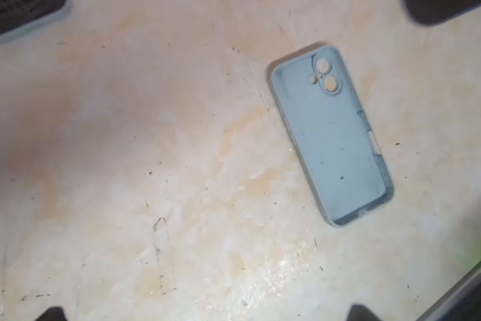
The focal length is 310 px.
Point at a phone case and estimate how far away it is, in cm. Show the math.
Pixel: (332, 142)
Endpoints: (297, 52), (364, 215)
Size in the image = √((364 - 297)² + (215 - 52)²) = 176 px
Physical size ≈ 15.3 cm
Distance from the camera = focal length · physical size / size in the image = 310 · 15.3 / 176 = 26.9 cm
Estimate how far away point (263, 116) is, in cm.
28.5
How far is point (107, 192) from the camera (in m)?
0.26
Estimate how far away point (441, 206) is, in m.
0.31
